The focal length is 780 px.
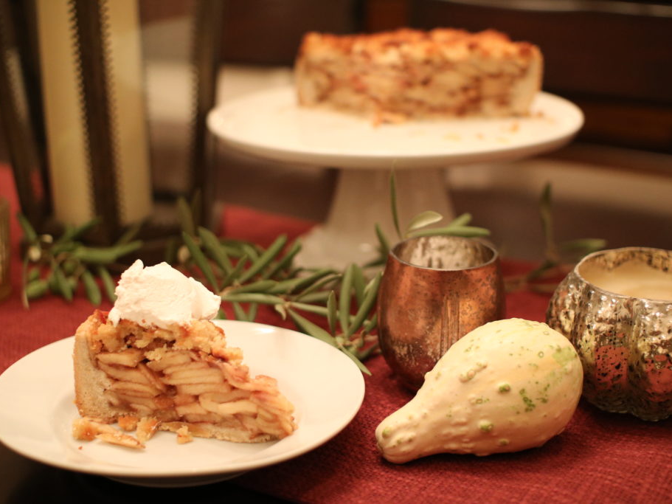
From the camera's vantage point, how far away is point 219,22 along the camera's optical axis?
38.7 inches

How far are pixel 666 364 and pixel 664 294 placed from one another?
0.11 metres

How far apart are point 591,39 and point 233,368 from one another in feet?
4.51

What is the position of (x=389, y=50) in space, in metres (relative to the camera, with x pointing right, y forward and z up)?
(0.07, 1.05, 0.27)

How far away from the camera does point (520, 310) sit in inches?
34.6

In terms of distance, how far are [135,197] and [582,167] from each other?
1065 millimetres

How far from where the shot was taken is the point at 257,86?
187 cm

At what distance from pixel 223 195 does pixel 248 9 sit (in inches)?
34.2

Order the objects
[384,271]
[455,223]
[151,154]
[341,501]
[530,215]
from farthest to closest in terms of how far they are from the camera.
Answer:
[530,215], [151,154], [455,223], [384,271], [341,501]

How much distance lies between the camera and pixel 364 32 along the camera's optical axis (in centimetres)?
213

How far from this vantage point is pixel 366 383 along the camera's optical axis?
2.34 feet

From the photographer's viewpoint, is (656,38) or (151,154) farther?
(656,38)

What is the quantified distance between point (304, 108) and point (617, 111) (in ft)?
3.52

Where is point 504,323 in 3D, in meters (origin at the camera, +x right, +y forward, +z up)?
(0.13, 0.61, -0.06)

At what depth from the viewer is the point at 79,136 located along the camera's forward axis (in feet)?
3.16

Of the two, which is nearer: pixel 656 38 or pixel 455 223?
pixel 455 223

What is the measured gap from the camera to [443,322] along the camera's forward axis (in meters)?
0.65

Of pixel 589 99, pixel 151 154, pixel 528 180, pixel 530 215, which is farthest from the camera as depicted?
pixel 589 99

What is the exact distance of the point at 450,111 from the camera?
42.3 inches

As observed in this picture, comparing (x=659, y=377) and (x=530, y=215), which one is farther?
(x=530, y=215)

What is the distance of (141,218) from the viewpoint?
3.36 feet

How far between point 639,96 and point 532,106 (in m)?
0.70

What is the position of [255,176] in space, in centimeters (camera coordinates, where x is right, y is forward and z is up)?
(-16, 158, 15)
